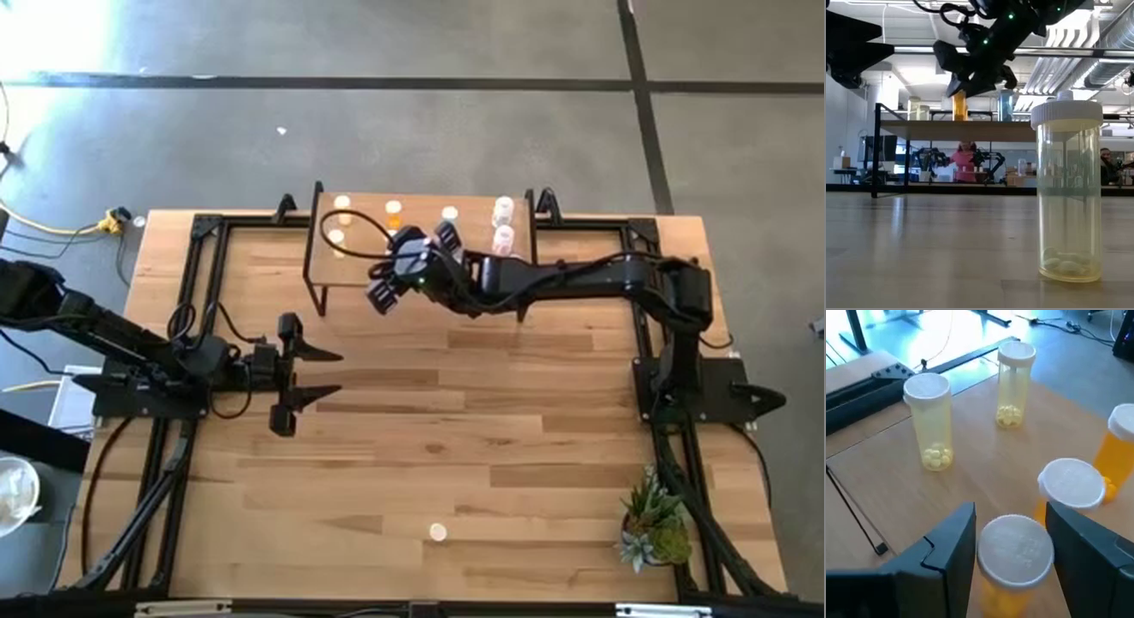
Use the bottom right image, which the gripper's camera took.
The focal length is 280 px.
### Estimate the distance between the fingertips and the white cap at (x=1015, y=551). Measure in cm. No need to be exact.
2

